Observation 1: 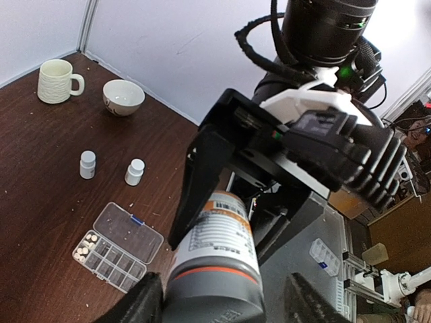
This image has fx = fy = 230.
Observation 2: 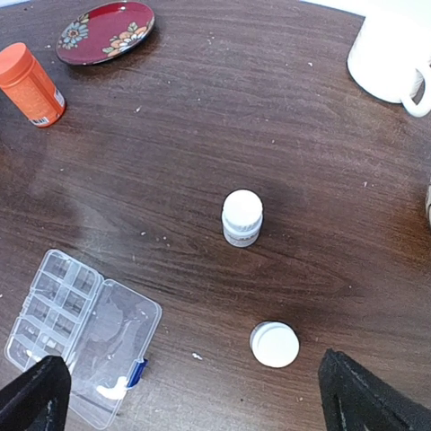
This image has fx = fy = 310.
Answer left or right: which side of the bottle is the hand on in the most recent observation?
right
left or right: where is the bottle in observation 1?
left
